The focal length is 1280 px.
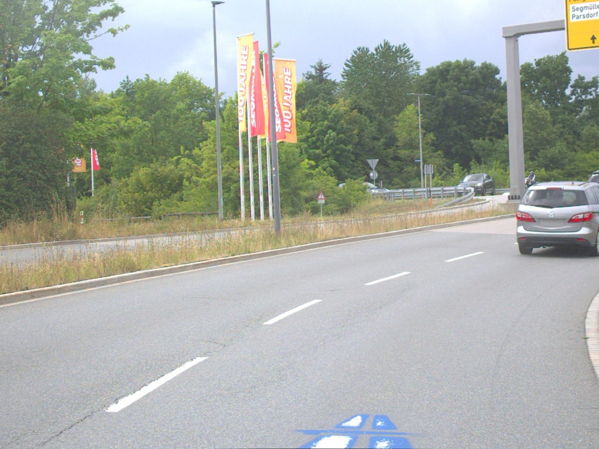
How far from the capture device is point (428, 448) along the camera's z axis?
25.7ft

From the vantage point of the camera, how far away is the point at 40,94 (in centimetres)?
3839

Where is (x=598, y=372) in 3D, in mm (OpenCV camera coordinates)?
(2659, 1305, 11387)

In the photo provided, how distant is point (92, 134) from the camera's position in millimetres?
39642

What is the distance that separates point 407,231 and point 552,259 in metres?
8.28

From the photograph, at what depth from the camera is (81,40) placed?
38.1m

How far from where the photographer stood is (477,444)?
8.06 m

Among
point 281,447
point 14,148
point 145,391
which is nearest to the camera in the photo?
point 281,447

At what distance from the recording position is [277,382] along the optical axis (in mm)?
10713

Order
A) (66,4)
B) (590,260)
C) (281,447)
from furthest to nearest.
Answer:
1. (66,4)
2. (590,260)
3. (281,447)

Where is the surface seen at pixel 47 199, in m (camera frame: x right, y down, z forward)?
(-7.46, -0.73, 38.12)

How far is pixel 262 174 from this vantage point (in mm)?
56343

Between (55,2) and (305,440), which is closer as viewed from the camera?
(305,440)

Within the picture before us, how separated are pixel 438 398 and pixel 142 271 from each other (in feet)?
40.5

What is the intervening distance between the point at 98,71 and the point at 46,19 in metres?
4.59

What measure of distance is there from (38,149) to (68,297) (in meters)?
21.1

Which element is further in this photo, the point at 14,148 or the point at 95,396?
the point at 14,148

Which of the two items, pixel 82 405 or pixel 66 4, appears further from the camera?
pixel 66 4

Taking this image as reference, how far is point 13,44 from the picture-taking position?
39.8 metres

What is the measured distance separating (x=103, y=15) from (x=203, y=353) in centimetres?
3320

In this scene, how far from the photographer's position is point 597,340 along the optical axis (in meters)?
13.7

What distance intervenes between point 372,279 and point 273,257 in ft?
17.9

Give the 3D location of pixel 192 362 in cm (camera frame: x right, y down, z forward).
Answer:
(-97, 124, 1163)
